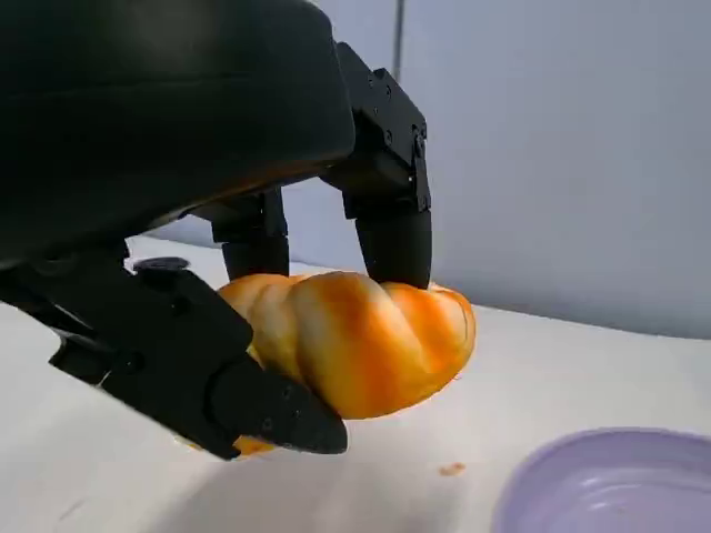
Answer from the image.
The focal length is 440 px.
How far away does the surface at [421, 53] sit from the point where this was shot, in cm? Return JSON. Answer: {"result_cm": 38.6}
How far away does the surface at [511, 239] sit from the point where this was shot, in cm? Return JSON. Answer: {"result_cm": 40.8}
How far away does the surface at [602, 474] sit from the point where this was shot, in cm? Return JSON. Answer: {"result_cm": 19.7}
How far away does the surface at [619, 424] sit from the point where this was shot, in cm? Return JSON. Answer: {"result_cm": 25.4}
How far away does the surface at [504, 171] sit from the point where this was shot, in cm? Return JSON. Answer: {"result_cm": 39.0}
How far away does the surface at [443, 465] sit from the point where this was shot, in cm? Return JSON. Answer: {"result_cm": 21.4}
